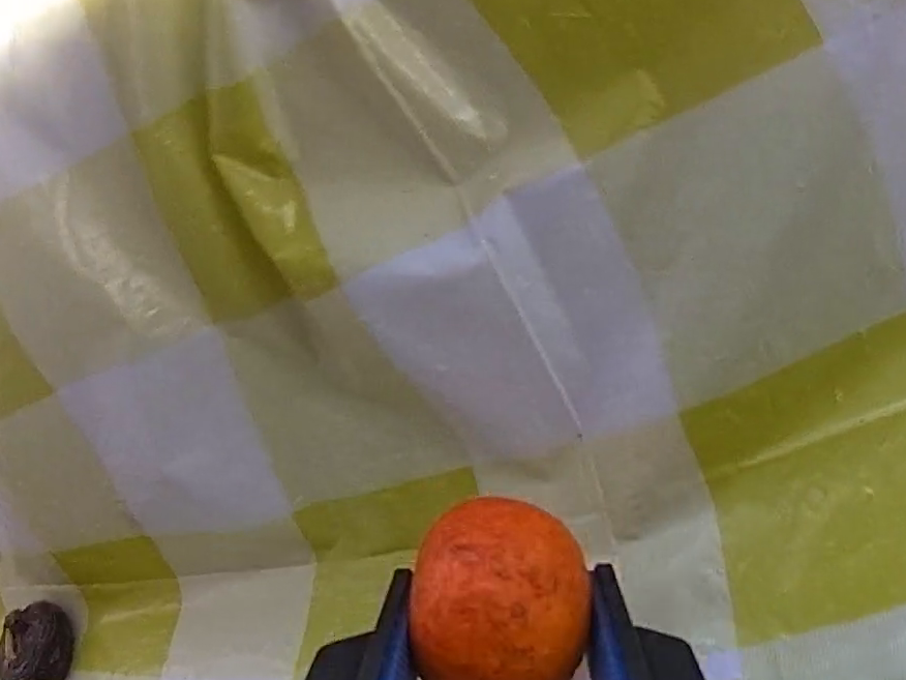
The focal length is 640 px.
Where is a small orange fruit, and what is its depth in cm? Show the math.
Position in the image: (500, 584)
Edge pixels: (411, 601), (589, 607)
Size in the image = √((589 − 411)² + (607 − 601)²) = 178 px
Actual size ≈ 2.9 cm
Depth = focal length × actual size / size in the image = 640 × 2.9 / 178 = 10.4 cm
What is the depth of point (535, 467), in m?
0.144
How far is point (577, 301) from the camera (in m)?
0.125
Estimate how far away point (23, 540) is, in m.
0.185
